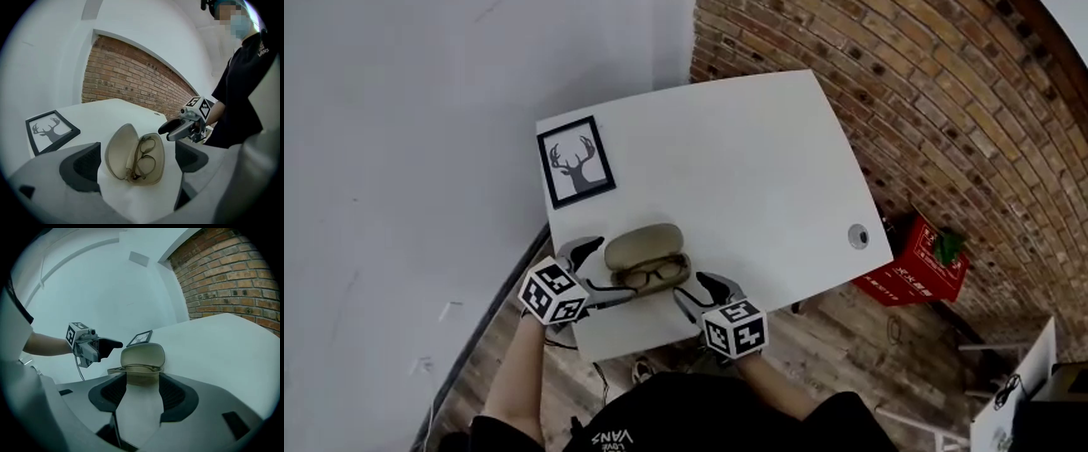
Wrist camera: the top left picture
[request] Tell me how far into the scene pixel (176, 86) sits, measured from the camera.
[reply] ~122.2cm
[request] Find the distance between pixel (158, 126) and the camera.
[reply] ~40.9cm
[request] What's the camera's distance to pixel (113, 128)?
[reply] ~25.7cm
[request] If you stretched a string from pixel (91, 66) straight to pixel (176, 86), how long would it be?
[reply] ~145.0cm
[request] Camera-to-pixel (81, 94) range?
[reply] ~58.4cm
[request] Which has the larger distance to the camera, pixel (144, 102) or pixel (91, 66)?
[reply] Pixel (144, 102)
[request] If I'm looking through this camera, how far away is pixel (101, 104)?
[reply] ~45.8cm
